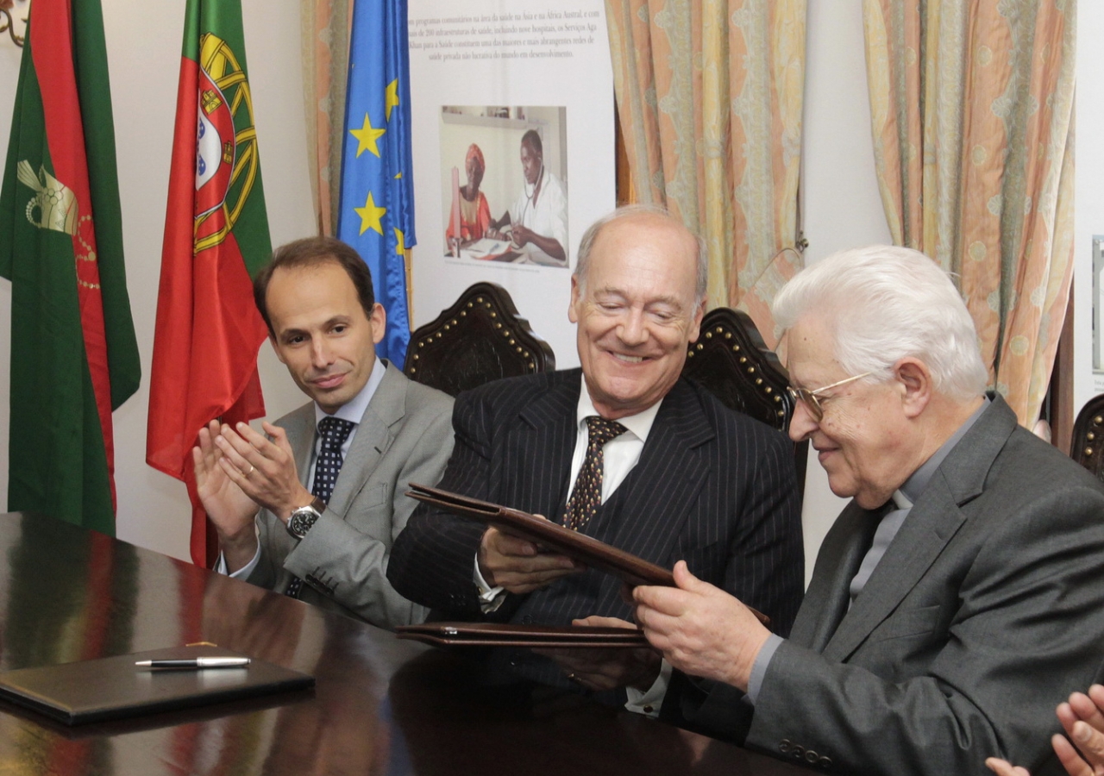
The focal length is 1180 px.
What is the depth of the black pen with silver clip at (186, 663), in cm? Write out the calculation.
Endpoints: (135, 663), (250, 663)
Physical span ≈ 16.8 cm
Span in pixels = 250 - 135 = 115 px
Distance from the camera = focal length * physical span / span in pixels = 1180 * 16.8 / 115 = 172.4 cm
